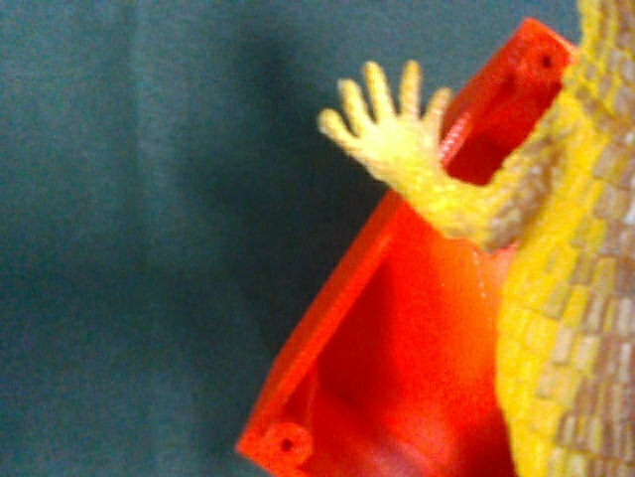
What's the z-distance of the spot at [524, 66] from the camera? (Unit: centimetres) Format: JSON
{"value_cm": 11.7}
If you measured straight from the spot at [466, 367] to the spot at [338, 162] with a ruler, what would you get? (Unit: centimetres) Format: JSON
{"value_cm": 7.8}
Next: the spot at [466, 367] or the spot at [283, 418], which is closer to the camera? Format: JSON
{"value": "spot at [283, 418]"}
How far from the spot at [472, 21] is the spot at [283, 418]? (Unit: centimetres) Format: JSON
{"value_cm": 14.4}
Is the spot at [267, 425] out past 5.1 cm from the camera? Format: JSON
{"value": true}
